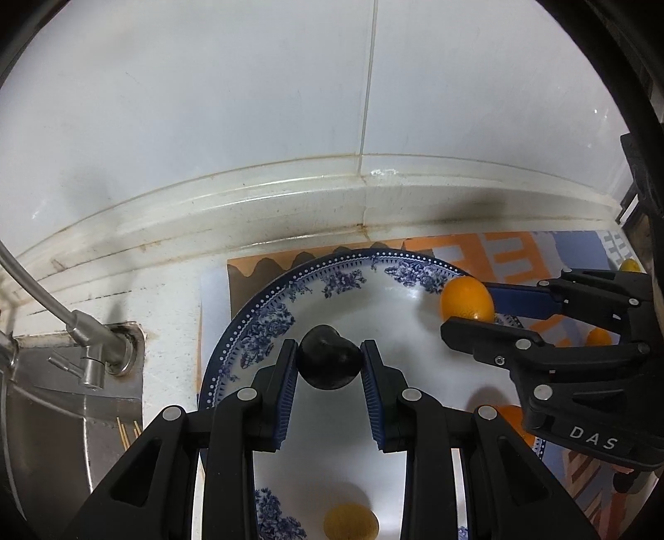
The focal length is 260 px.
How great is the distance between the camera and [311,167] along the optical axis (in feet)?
0.553

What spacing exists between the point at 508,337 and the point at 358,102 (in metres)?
0.157

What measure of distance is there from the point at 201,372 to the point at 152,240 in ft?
0.369

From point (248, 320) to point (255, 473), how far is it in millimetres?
88

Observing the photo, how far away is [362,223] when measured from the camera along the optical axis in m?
0.205

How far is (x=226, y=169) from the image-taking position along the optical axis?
0.508ft

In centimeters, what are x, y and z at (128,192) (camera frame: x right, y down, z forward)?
(-15.2, -6.8, 14.0)

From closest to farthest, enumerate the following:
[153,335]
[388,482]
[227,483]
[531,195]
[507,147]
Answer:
1. [227,483]
2. [388,482]
3. [153,335]
4. [507,147]
5. [531,195]

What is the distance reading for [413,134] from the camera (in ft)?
0.520

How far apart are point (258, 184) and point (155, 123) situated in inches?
3.48

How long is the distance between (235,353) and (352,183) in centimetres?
13.9

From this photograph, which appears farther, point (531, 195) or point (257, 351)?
point (531, 195)

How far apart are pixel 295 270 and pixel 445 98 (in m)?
0.165

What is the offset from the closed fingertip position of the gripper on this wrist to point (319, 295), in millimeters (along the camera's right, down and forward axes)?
(-6, -27, 30)

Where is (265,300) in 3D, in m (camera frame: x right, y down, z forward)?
(-0.039, 0.011, 0.152)

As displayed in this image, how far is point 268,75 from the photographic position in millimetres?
108

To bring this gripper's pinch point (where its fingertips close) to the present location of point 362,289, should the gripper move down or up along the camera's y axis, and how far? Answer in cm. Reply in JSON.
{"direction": "up", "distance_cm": 3.0}

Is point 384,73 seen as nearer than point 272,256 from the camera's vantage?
Yes

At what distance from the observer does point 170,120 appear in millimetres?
111

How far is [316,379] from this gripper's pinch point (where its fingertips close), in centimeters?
2.7

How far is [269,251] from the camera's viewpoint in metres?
0.185

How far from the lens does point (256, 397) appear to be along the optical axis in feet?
0.240

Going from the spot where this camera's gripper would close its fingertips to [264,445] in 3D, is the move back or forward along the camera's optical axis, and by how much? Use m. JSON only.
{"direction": "back", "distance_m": 0.068}

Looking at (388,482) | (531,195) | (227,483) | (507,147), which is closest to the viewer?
(227,483)

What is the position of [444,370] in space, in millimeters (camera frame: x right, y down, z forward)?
(70, 54, 138)

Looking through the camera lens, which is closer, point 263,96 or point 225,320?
point 263,96

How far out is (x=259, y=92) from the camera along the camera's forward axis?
0.380ft
